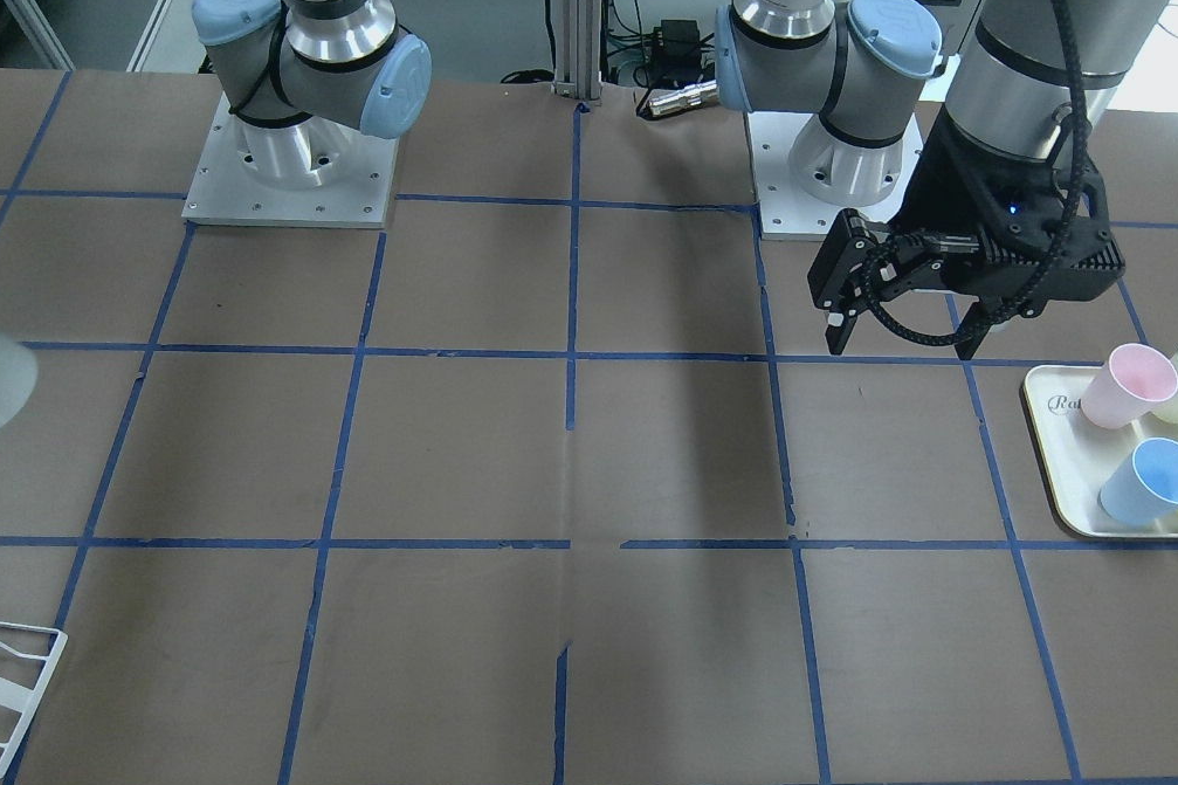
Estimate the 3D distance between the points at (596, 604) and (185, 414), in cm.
50.4
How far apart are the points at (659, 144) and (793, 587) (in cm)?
65.1
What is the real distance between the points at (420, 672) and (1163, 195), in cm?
116.6
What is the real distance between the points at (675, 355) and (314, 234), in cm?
48.8
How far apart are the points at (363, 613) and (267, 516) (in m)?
0.155
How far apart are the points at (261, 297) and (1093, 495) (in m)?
0.987
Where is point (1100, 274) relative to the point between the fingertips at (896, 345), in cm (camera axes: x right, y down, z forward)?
4.4, -1.9, -16.9
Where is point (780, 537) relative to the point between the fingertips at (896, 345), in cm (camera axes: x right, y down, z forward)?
-2.6, 17.5, 30.2
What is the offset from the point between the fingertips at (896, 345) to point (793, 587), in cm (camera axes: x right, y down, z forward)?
-1.8, 22.3, 27.4
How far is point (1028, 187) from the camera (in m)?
0.405
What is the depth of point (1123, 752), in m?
0.770
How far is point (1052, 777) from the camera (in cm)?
76.1
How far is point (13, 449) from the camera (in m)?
0.874
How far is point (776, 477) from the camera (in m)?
0.903
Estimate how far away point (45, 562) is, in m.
0.813
